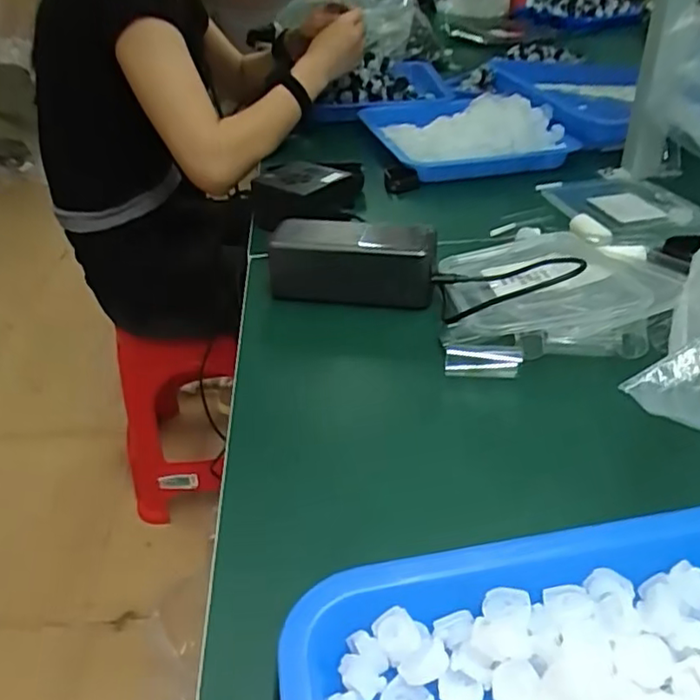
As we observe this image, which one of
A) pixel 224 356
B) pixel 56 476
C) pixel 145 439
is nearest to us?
pixel 224 356

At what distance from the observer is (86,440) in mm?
1522

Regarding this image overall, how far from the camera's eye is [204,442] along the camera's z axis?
150.5cm

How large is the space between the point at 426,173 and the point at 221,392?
1009 mm

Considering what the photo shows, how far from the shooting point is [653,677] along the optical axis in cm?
23.1

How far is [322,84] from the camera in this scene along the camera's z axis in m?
1.020

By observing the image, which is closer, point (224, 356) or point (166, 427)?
point (224, 356)

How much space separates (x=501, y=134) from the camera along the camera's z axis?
81.1cm

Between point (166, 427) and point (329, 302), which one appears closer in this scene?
point (329, 302)

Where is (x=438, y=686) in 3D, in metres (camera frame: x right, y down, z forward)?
(0.033, 0.126, 0.235)

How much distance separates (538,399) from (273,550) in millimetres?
248

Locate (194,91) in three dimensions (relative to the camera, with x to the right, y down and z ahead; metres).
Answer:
(-0.182, -0.302, 0.732)

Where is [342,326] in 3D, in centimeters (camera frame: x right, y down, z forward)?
(-0.6, -1.8, 48.5)

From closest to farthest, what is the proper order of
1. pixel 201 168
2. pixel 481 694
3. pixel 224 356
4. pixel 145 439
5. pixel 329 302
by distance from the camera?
pixel 481 694 < pixel 329 302 < pixel 201 168 < pixel 224 356 < pixel 145 439

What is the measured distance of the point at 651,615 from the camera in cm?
25.3

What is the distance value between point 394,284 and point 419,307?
0.029 meters

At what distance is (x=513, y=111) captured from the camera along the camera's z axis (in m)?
0.803

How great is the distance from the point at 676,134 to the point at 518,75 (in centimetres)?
43.6

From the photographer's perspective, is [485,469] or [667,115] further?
[667,115]

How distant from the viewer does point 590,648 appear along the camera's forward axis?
243mm

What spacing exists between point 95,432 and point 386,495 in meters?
1.276

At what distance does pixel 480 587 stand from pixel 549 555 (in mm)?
34

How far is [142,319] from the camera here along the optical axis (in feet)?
3.455
